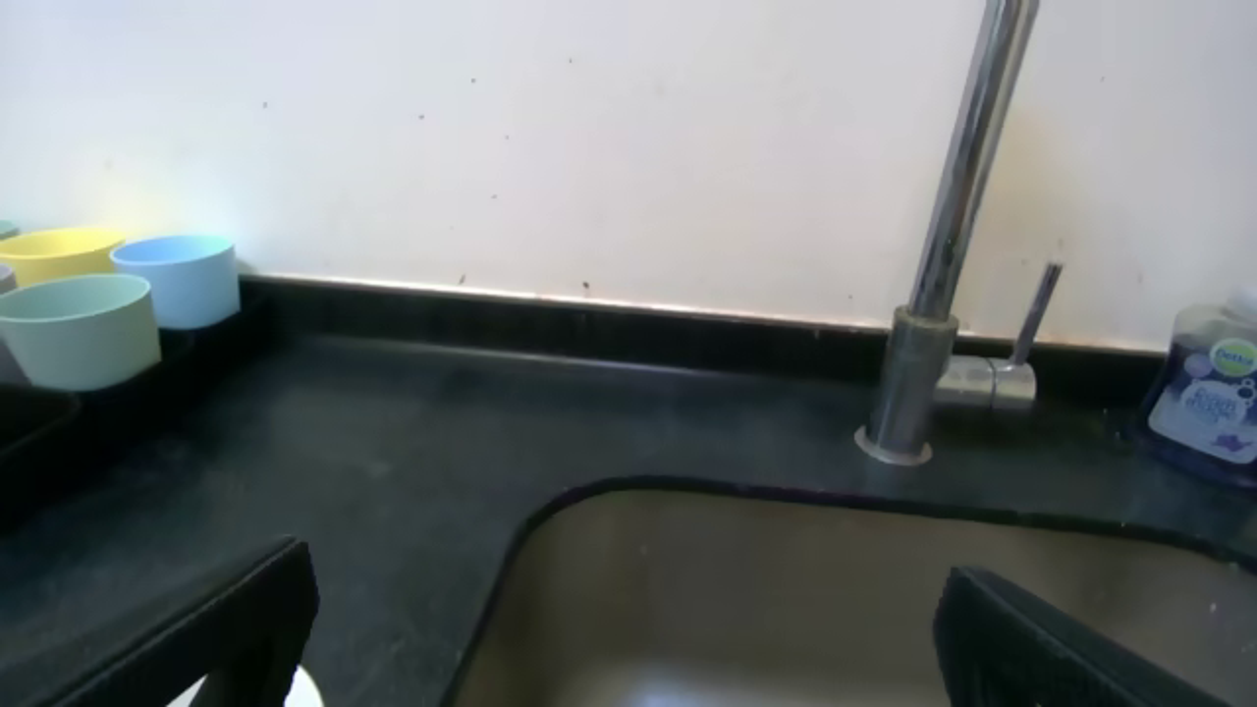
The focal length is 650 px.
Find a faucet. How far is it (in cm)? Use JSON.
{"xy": [931, 376], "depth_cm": 37.0}
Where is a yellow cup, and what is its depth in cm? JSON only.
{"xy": [54, 254], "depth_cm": 44.1}
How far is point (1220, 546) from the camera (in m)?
0.336
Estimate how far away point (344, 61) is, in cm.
45.6
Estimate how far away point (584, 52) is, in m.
0.438
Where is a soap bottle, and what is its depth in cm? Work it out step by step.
Pixel: (1199, 413)
Edges: (1197, 305), (1197, 472)
Apparent size = 472 - 305 = 167 px
Actual size ≈ 10.4 cm
Depth = focal length · actual size / apparent size = 650 · 10.4 / 167 = 40.5 cm
